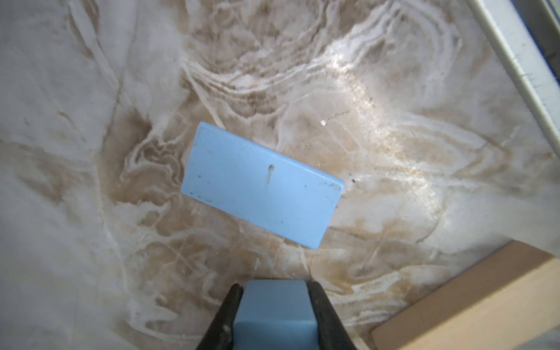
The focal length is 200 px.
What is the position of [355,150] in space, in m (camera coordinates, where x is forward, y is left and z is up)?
(0.086, -0.034, 0.012)

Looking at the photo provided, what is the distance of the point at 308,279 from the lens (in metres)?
0.10

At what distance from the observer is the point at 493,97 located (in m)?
0.08

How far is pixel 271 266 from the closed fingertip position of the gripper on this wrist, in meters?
0.01

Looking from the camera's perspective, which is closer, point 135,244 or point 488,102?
point 488,102

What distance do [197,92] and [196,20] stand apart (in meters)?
0.03

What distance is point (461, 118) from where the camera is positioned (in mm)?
80

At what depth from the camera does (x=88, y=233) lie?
0.339ft

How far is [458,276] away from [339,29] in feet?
0.37

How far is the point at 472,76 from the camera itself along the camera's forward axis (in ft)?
0.26

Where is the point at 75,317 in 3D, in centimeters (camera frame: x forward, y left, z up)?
(11.2, 11.6, -7.4)

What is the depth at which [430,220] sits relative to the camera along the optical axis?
88mm

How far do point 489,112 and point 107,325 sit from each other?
21.2 centimetres

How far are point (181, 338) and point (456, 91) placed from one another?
172mm

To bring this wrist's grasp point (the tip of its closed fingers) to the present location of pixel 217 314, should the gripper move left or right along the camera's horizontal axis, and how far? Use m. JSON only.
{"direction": "left", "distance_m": 0.023}

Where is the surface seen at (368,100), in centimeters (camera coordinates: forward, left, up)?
(8.2, -3.9, 3.1)

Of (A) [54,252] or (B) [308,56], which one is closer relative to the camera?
(B) [308,56]

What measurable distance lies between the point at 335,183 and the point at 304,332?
50mm

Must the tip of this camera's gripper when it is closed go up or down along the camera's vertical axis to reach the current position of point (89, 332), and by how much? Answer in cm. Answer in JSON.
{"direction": "down", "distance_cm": 3.2}

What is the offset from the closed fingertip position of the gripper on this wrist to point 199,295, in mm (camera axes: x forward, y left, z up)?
(8, 41, -6)

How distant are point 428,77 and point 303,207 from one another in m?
0.07

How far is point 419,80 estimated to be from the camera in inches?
3.14

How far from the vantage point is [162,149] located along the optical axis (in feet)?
0.30

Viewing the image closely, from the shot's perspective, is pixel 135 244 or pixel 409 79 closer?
pixel 409 79

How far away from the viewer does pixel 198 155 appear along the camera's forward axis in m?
0.08
